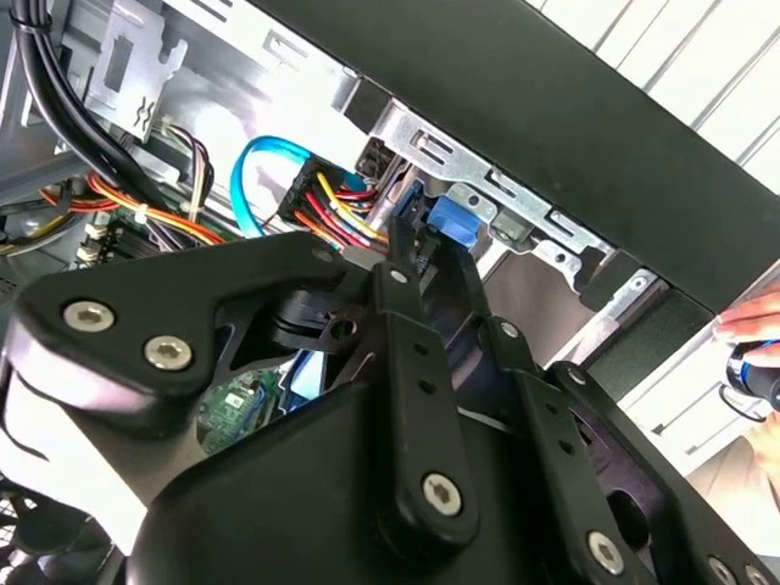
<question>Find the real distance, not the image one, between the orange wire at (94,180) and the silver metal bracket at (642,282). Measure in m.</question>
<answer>0.242</answer>
